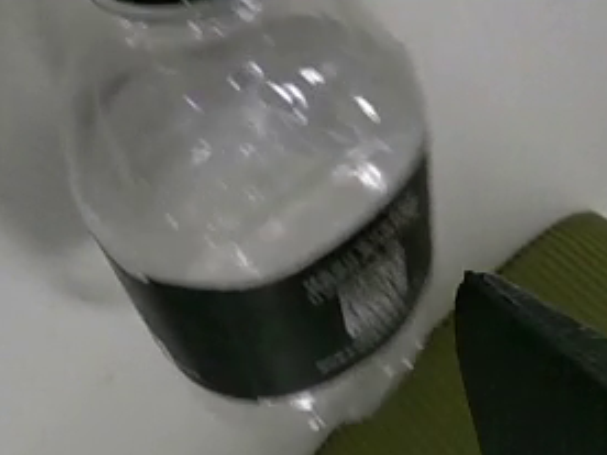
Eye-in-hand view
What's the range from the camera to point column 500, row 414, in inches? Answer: Somewhere near 5.1 in.
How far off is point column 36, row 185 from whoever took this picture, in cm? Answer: 16.5 cm or so.
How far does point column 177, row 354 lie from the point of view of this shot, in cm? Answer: I'd say 15.6 cm.
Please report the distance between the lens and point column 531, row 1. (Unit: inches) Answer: 9.3 in.
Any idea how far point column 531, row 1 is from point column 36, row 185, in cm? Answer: Around 14.5 cm.
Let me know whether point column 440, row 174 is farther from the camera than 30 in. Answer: No
